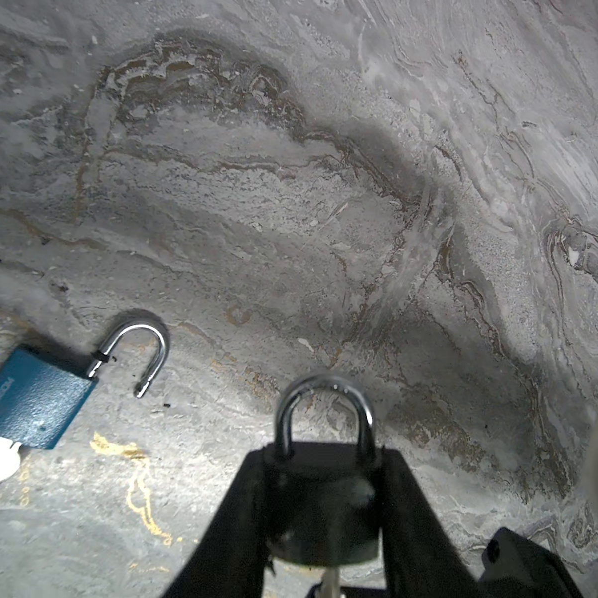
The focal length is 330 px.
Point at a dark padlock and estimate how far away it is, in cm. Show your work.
Pixel: (322, 478)
Edges: (265, 472), (381, 468)
Size in pixels = √((381 - 265)² + (472 - 468)²) = 116 px
Real size ≈ 2.8 cm
Depth = focal length · real size / size in pixels = 330 · 2.8 / 116 = 8.0 cm
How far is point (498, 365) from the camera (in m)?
0.318
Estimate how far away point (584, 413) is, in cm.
38.4
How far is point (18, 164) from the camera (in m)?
0.163
